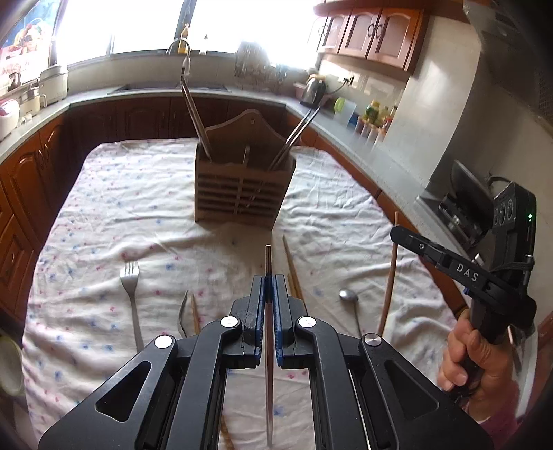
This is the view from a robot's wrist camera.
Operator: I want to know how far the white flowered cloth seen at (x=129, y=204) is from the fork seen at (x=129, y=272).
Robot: approx. 16.0 cm
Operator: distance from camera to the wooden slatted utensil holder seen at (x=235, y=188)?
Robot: approx. 32.0 cm
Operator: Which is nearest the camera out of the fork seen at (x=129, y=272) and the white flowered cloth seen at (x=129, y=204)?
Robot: the fork
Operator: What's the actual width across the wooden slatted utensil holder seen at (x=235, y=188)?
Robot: approx. 14.4 cm
